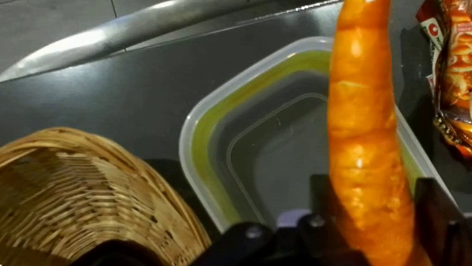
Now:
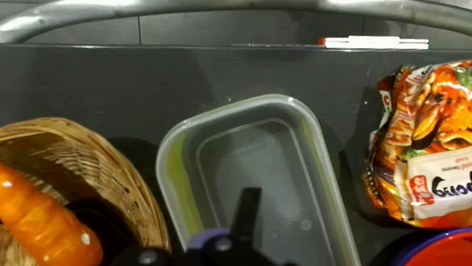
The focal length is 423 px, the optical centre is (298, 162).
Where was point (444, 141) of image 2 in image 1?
out of view
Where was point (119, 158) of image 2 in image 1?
[130, 159]
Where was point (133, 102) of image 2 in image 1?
[139, 116]
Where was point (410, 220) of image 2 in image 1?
out of view
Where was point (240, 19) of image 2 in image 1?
hidden
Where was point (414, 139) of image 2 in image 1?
out of view
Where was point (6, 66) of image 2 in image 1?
out of view
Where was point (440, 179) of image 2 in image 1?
out of view
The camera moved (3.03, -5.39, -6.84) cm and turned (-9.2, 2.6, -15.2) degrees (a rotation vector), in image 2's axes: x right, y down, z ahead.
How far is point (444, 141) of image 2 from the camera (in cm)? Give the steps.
Same point in image 1: out of view, so can't triangulate
Depth by eye ≈ 32.2 cm
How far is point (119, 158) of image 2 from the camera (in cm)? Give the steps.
Same point in image 1: (130, 159)
Lens distortion: small
With the camera's turn undone = (130, 159) rotated by (9.2, -2.6, 15.2) degrees = (120, 42)
Shift in y = 42 - 158 = -116 px
Pixels from centre = 42 - 162 = -120 px
Depth = (focal length * move down - pixels from centre * move ahead) / shift = (423 * (-5.39) - (-120) * (-6.84)) / (-116) = (-2279.97 - 820.8) / (-116) = -3100.77 / (-116) = 26.7 cm
